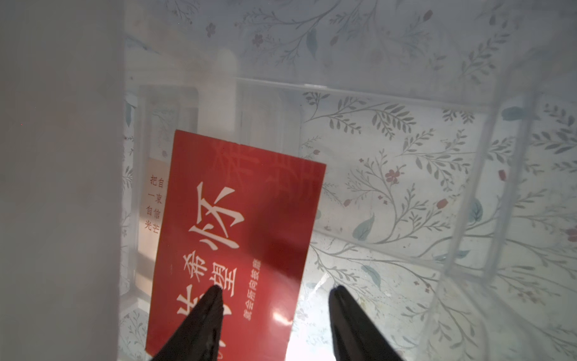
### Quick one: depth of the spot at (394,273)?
Around 22.4cm.

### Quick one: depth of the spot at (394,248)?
Around 22.3cm.

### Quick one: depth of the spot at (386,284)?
Around 22.7cm.

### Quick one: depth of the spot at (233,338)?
Around 11.5cm.

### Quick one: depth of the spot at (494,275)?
Around 19.8cm.

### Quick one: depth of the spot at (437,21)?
Around 19.9cm.

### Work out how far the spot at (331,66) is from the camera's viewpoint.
Around 23.1cm.

